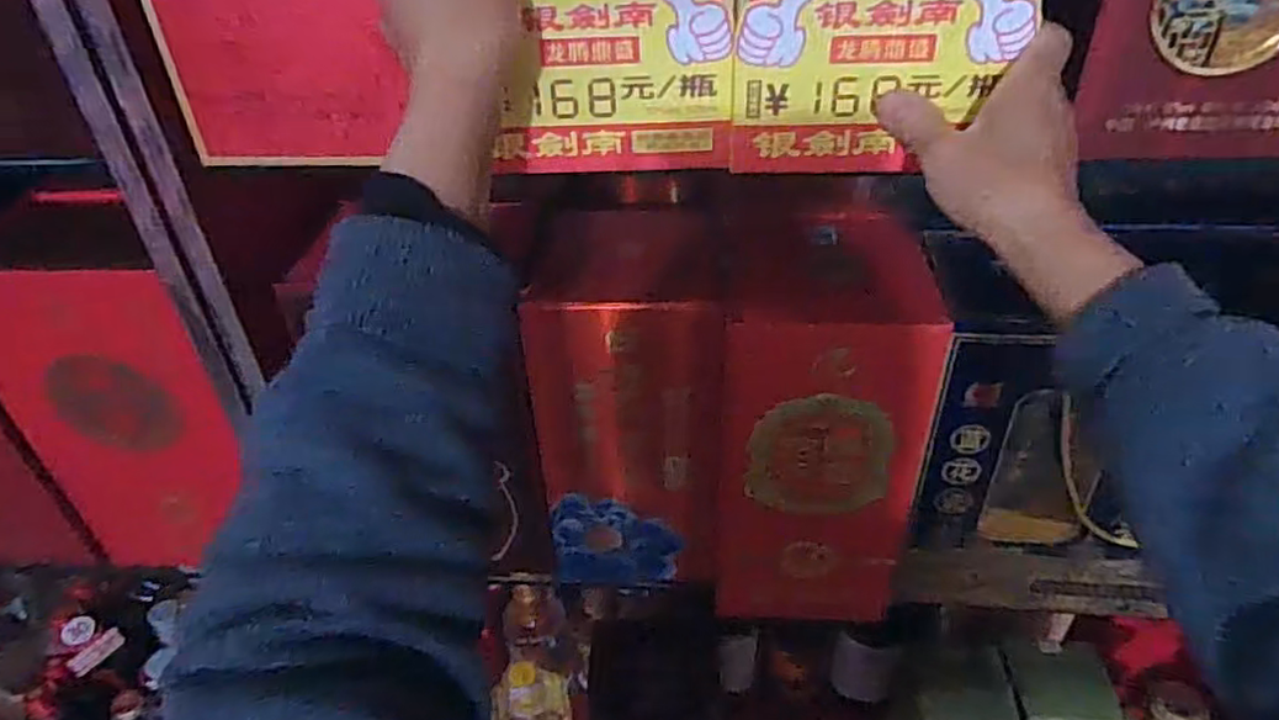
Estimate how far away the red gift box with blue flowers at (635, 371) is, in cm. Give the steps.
Endpoints: (678, 209), (678, 577)
Actual size ≈ 28.1 cm
Size in pixels = 577 − 209 = 368 px
Focal length ≈ 800 px
Depth = focal length × actual size ÷ size in pixels = 800 × 28.1 ÷ 368 = 61.1 cm
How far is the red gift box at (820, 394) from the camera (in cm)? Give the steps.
Endpoints: (843, 216), (828, 619)
Actual size ≈ 29.2 cm
Size in pixels = √((843 − 828)² + (619 − 216)²) = 403 px
Depth = focal length × actual size ÷ size in pixels = 800 × 29.2 ÷ 403 = 58.0 cm
